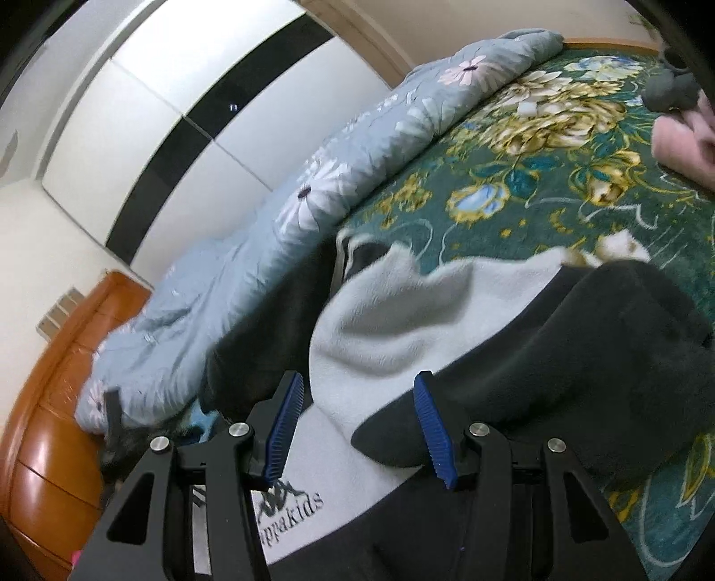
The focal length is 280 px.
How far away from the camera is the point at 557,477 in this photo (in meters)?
0.048

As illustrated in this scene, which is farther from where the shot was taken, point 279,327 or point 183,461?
point 279,327

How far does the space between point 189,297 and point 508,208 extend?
1006 mm

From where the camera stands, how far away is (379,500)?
0.498 ft

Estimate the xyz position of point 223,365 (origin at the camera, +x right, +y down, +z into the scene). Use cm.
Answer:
(-14.5, 6.3, 27.2)

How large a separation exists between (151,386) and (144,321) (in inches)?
13.33

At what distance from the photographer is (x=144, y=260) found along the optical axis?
1430 millimetres

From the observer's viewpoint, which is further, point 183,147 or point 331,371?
point 183,147

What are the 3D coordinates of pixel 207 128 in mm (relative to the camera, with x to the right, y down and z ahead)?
(-869, -1040, 1173)

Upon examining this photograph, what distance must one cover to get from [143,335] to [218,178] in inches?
41.71

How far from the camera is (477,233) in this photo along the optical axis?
24.5cm

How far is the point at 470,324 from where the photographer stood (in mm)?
163

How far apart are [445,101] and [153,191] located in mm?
1694

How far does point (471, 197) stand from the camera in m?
0.279

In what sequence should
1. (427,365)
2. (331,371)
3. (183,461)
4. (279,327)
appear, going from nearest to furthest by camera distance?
(183,461), (427,365), (331,371), (279,327)

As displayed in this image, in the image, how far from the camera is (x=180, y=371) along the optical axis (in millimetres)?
574

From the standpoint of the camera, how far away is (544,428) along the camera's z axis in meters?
0.109
